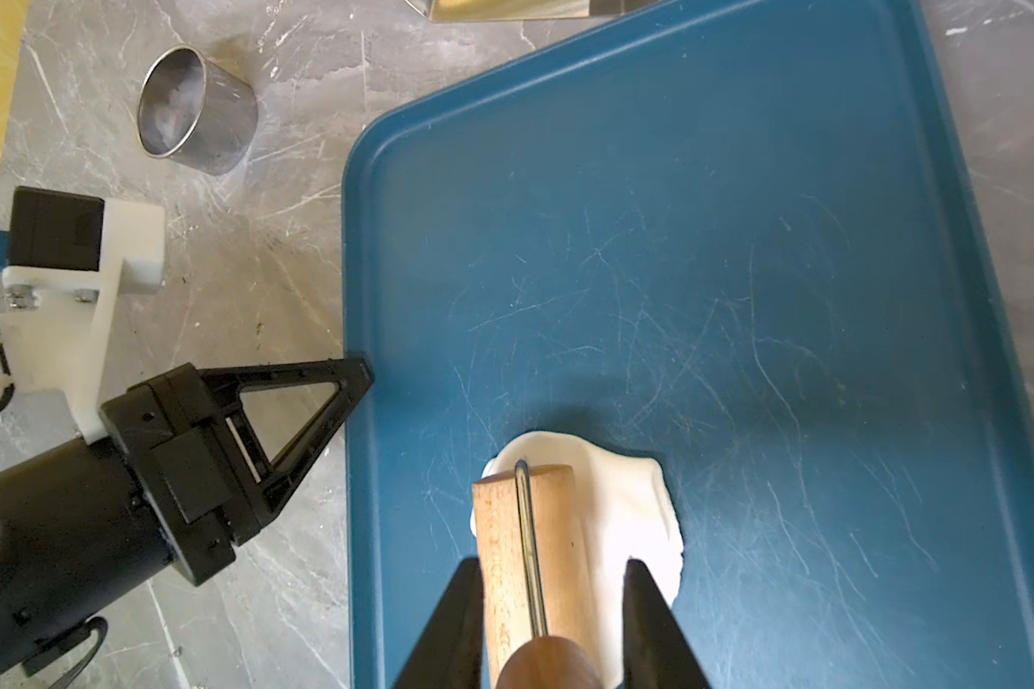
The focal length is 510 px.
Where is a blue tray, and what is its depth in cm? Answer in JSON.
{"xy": [666, 254], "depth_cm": 21.4}
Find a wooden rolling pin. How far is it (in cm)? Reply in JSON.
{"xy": [545, 681], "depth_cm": 7.0}
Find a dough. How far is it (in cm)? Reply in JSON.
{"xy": [631, 524], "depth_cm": 20.0}
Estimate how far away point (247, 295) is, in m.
0.316
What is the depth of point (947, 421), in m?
0.170
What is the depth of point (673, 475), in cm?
20.0
